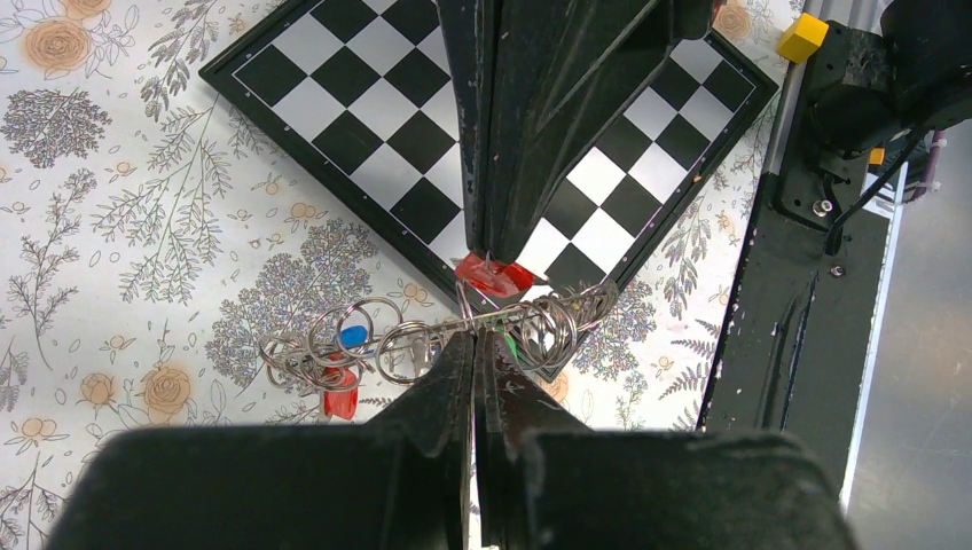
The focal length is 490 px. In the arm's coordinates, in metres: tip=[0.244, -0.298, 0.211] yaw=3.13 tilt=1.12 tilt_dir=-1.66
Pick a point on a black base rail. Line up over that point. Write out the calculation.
Black base rail: pixel (802, 287)
Spot straight below the gripper: (438, 375)
Gap right in the image ≈ 0.292 m
Gap up in the image ≈ 0.074 m
Image right, in the arm's axes = (cos(yaw), sin(yaw)) = (cos(3.13), sin(3.13)) = (-1.000, 0.012)
Image up, in the arm's axes = (-sin(yaw), cos(yaw)) = (-0.012, -1.000)
Move = gap right × image right + gap up × image up = 0.292 × (-1.000, 0.012) + 0.074 × (-0.012, -1.000) = (-0.293, -0.070) m
New position = tip + move = (0.244, -0.298) + (-0.293, -0.070) = (-0.049, -0.368) m
Distance to move = √((-0.293)² + (-0.070)²) = 0.301 m
Lined up already (within 0.02 m)? 0.301 ≥ 0.02, so no
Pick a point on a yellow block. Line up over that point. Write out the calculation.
Yellow block: pixel (802, 37)
Spot straight below the gripper: (438, 375)
Gap right in the image ≈ 0.301 m
Gap up in the image ≈ 0.288 m
Image right, in the arm's axes = (cos(yaw), sin(yaw)) = (cos(3.13), sin(3.13)) = (-1.000, 0.012)
Image up, in the arm's axes = (-sin(yaw), cos(yaw)) = (-0.012, -1.000)
Move = gap right × image right + gap up × image up = 0.301 × (-1.000, 0.012) + 0.288 × (-0.012, -1.000) = (-0.304, -0.284) m
New position = tip + move = (0.244, -0.298) + (-0.304, -0.284) = (-0.060, -0.582) m
Distance to move = √((-0.304)² + (-0.284)²) = 0.416 m
Lined up already (within 0.02 m)? 0.416 ≥ 0.02, so no
